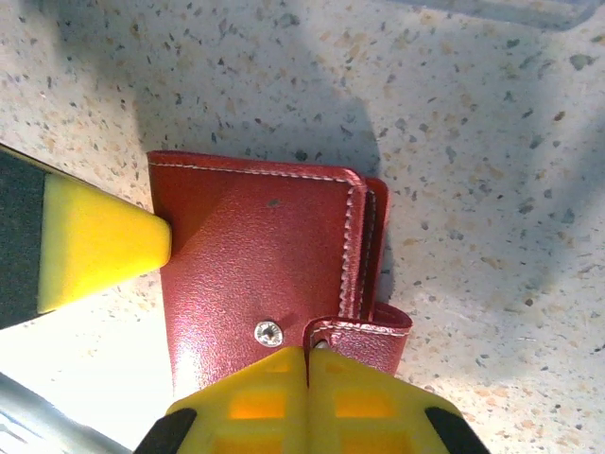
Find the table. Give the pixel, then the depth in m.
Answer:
(474,142), 0.094 m

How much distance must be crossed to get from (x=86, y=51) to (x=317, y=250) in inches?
4.23

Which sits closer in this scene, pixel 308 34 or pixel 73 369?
pixel 308 34

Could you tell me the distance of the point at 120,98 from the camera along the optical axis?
129 mm

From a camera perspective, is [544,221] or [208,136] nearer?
[544,221]

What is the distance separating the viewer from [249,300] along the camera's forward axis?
0.375 feet

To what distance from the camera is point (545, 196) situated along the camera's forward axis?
9.2 centimetres

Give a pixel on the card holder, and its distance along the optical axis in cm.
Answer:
(264, 255), 10.8 cm

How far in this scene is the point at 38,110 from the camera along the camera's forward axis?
14.5 centimetres

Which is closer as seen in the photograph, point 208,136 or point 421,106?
point 421,106

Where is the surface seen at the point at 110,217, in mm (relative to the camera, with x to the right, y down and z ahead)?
(-53, -4, 101)

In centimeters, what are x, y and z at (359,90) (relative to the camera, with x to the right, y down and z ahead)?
(1.5, -3.8, 10.0)

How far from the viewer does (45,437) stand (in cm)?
24.1

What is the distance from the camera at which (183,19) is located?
0.111 meters

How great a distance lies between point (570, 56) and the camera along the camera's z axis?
0.081 meters

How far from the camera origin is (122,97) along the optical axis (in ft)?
0.421

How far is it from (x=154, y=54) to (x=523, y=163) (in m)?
0.114

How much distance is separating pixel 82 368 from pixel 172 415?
17.1 cm

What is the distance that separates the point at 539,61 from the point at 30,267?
0.128 m
